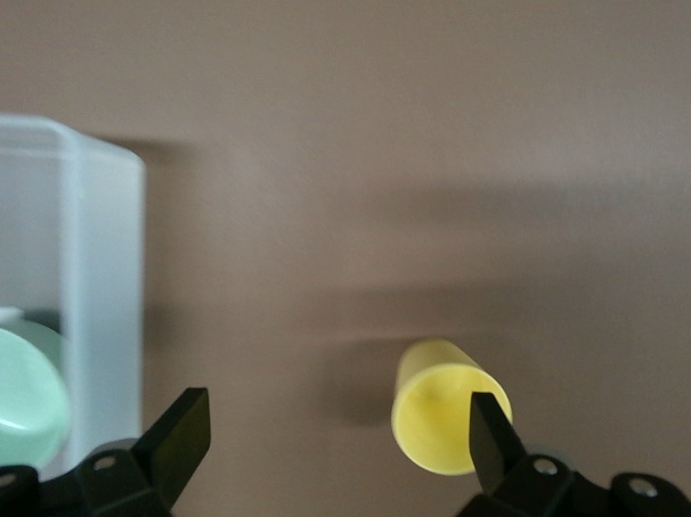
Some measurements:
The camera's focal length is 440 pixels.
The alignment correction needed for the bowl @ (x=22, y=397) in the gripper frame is 10.6 inches to the left and 3.0 inches down.
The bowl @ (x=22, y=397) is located 13.2 inches from the end effector's fingertips.
